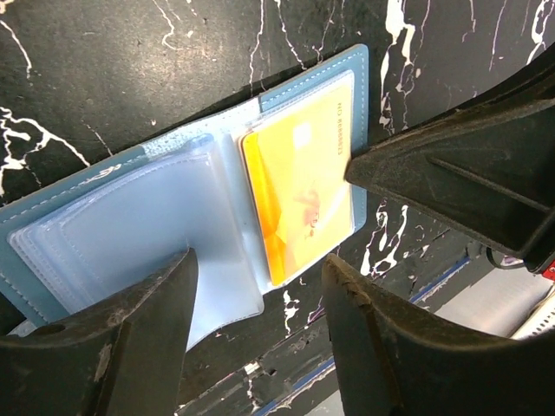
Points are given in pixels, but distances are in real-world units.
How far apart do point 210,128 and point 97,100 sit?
0.123 feet

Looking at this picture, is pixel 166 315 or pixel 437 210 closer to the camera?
pixel 166 315

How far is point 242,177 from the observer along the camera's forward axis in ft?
0.479

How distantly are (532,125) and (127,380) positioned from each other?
0.160m

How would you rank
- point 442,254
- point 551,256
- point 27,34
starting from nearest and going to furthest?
point 27,34 < point 551,256 < point 442,254

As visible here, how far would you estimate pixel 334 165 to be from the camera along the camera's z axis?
171 millimetres

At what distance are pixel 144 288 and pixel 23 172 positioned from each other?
48mm

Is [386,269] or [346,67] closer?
[346,67]

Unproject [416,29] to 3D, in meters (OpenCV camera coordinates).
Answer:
(0.063, -0.082, 0.173)

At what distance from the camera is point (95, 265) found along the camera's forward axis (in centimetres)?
12.4

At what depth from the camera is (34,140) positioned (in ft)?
0.332

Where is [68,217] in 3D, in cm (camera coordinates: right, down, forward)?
(-6.4, 0.3, 11.2)

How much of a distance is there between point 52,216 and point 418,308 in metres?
0.105

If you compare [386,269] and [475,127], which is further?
[386,269]

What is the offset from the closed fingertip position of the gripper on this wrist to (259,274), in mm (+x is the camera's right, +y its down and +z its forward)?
(0, 12, 30)

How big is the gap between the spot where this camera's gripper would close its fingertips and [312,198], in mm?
42

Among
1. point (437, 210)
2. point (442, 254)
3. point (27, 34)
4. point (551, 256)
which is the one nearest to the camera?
point (27, 34)

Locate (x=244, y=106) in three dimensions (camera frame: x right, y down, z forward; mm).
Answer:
(-12, -36, 134)

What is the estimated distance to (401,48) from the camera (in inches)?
6.82

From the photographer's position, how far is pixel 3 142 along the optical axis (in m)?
0.097

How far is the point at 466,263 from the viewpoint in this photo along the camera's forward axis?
379 millimetres

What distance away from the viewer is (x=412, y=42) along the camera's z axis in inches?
6.91

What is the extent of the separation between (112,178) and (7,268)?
0.041 metres

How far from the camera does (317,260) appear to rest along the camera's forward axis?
0.658 feet

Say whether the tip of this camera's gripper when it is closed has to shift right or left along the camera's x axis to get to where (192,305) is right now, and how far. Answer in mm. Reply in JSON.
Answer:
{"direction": "left", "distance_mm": 24}

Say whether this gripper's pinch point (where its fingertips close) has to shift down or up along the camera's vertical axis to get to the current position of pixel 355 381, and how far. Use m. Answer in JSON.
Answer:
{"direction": "down", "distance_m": 0.024}
